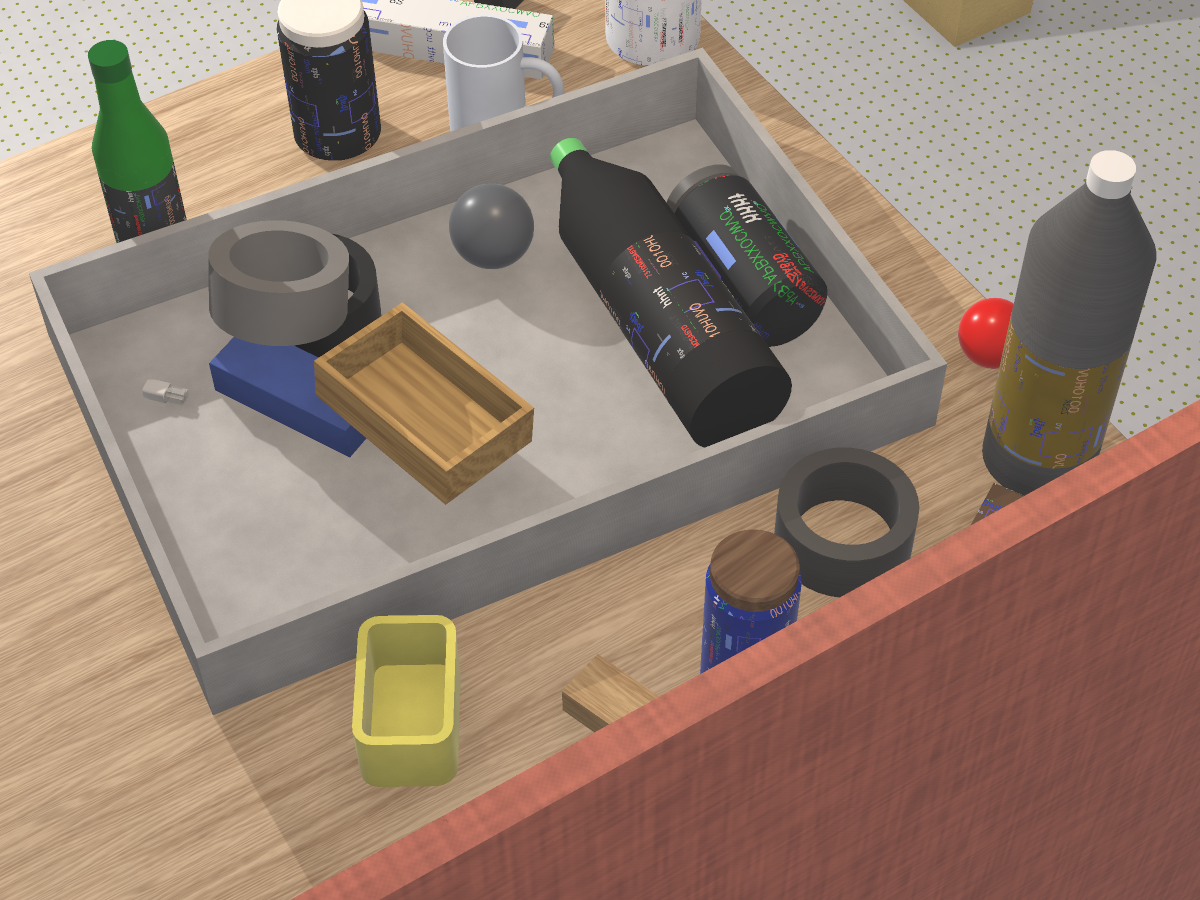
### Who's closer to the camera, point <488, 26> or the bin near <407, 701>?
the bin near <407, 701>

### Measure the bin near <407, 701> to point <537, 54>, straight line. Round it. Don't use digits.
two feet

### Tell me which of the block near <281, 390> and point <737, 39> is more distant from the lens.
point <737, 39>

